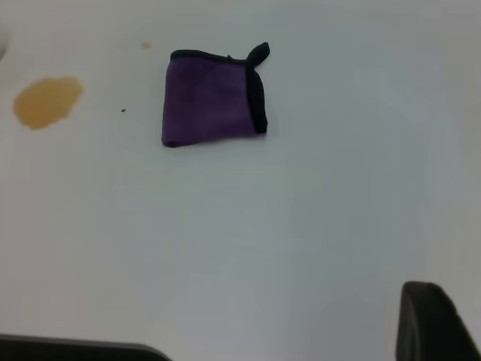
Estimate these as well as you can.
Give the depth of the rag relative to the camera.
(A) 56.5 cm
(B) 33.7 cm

A

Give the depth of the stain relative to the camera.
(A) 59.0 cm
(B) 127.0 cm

A

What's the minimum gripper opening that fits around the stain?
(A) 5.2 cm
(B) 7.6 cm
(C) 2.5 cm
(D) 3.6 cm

B

